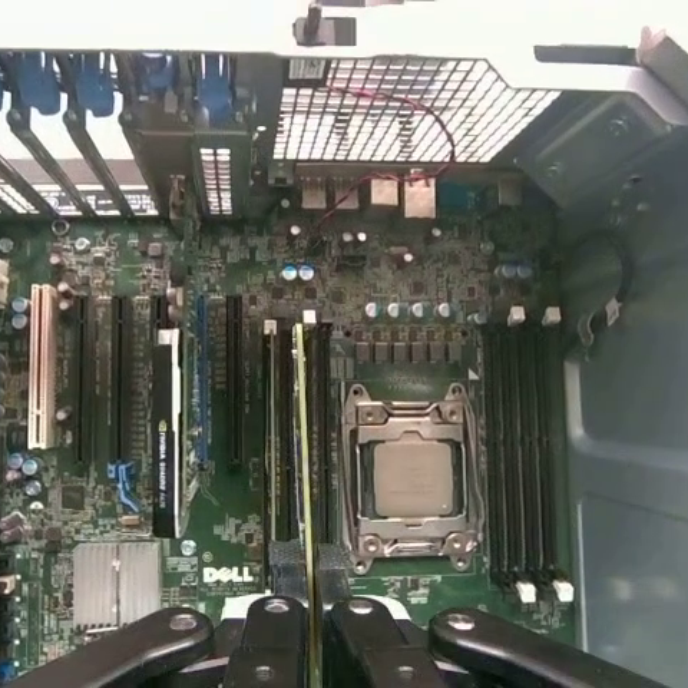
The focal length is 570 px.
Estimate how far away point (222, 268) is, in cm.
31.7
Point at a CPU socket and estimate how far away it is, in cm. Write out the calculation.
Position in the image: (412, 502)
Edges: (412, 403), (412, 555)
Apparent span = 555 - 403 = 152 px
Real span ~ 8.2 cm
Distance from the camera = focal length * real span / apparent span = 570 * 8.2 / 152 = 30.8 cm
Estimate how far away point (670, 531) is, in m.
0.24
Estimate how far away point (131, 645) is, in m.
0.09
